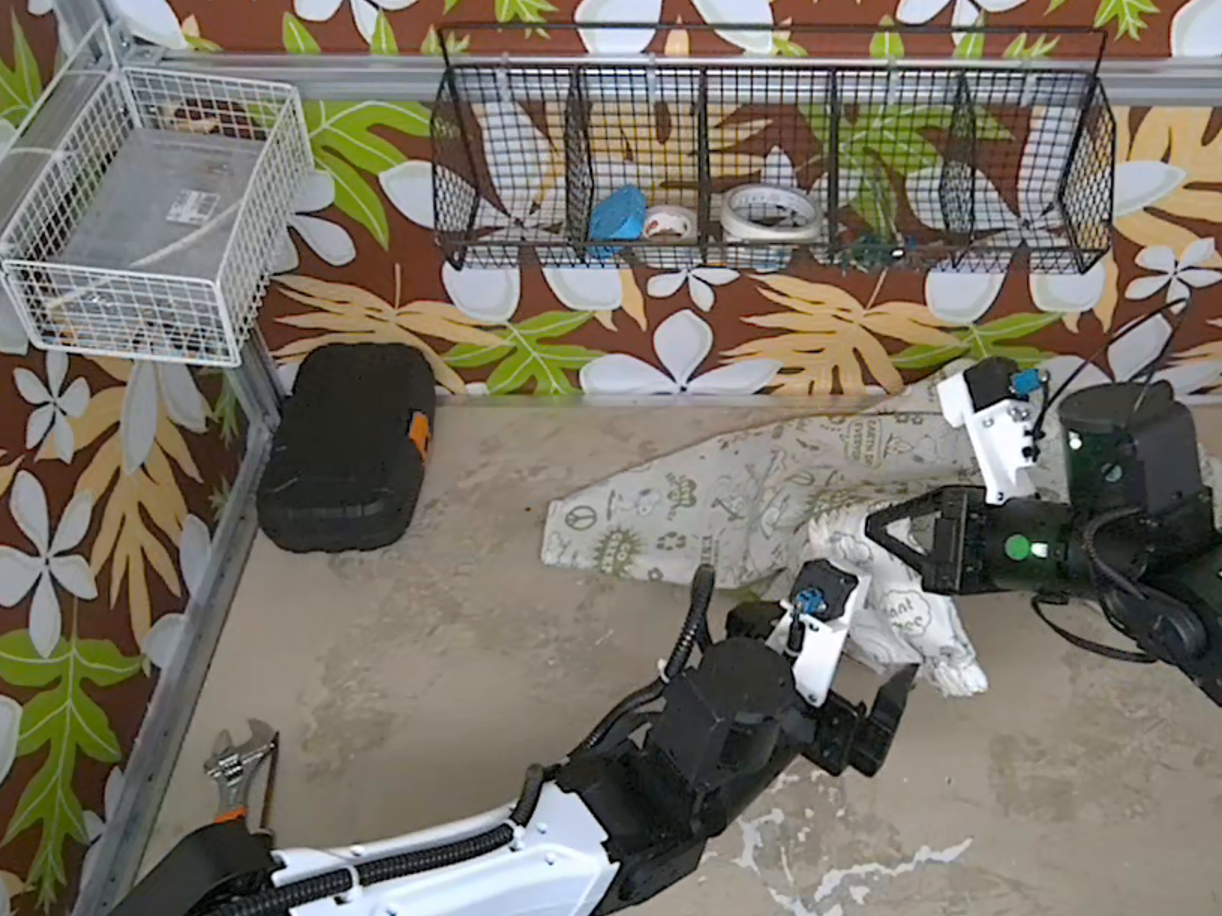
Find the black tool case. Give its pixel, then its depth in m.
(353, 434), 1.124 m
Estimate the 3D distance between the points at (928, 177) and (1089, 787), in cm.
56.5
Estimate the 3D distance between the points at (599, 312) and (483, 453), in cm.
19.8
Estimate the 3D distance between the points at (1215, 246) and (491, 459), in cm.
78.3
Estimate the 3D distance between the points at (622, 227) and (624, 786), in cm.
50.7
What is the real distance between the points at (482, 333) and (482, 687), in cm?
40.7
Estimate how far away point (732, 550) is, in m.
1.052
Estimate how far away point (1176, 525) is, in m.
0.585
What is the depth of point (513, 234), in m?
1.112
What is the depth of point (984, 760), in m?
0.963
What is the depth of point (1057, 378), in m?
1.160
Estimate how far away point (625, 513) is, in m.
1.118
